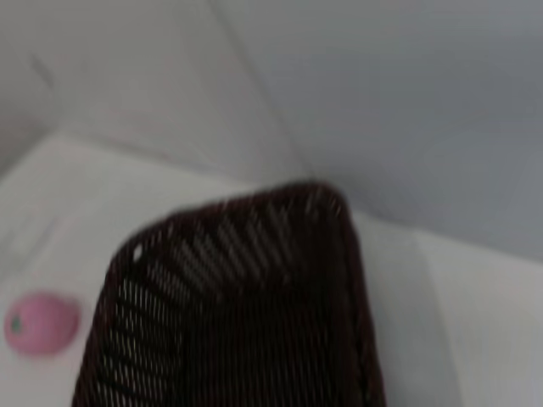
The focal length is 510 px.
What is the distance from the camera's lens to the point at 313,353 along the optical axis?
0.444 meters

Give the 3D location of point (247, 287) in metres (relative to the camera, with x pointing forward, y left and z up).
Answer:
(0.515, 0.030, -0.083)

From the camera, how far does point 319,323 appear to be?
45.9 centimetres

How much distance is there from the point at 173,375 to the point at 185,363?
0.048ft

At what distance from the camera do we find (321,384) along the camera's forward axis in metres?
0.423

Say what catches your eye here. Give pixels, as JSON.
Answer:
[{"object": "basket", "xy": [238, 314]}, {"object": "peach", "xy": [41, 323]}]

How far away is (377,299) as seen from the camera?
0.453 m

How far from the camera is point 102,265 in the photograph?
61.6cm

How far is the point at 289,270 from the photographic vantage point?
501 mm

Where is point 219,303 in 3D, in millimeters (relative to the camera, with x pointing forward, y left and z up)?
(517, 58, -99)

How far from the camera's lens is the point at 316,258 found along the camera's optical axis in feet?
1.573

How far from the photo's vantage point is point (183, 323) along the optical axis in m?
0.514
